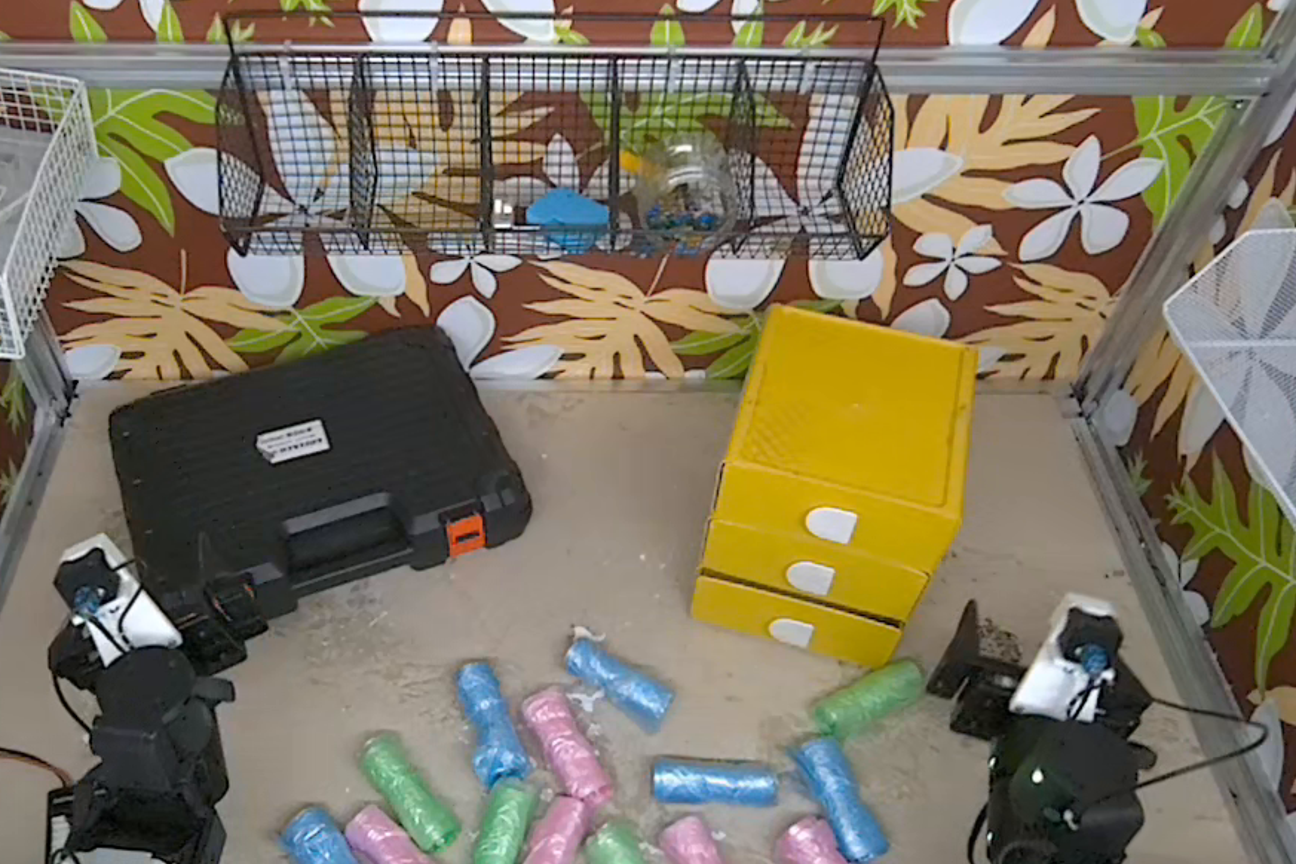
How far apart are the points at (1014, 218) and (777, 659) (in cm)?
51.9
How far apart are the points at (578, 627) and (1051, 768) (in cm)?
46.3
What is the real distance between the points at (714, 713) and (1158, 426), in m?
0.608
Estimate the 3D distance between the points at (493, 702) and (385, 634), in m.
0.143
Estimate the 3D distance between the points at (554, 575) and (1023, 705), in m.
0.454
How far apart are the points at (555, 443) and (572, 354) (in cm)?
11.4
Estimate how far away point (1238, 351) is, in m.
1.028
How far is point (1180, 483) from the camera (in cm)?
112.5
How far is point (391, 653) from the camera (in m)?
1.023
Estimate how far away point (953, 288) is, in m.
1.175
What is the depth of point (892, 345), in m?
0.963
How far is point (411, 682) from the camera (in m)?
1.002
